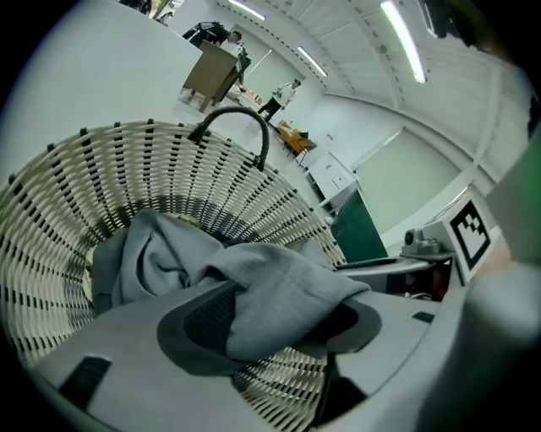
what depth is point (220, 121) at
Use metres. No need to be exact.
1.37
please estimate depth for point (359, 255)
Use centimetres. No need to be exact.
149
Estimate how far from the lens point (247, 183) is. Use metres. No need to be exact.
0.21
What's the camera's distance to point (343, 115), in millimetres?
2869
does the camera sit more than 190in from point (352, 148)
No.
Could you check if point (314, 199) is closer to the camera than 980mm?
No.
